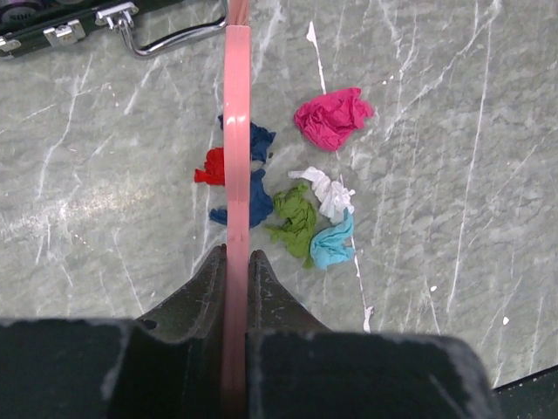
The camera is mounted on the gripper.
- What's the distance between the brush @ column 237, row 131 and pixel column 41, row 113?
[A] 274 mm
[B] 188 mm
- [A] 274 mm
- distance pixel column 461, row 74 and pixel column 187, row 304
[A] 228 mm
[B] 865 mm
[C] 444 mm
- [C] 444 mm
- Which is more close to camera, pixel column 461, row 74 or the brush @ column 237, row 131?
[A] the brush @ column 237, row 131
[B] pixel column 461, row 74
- [A] the brush @ column 237, row 131
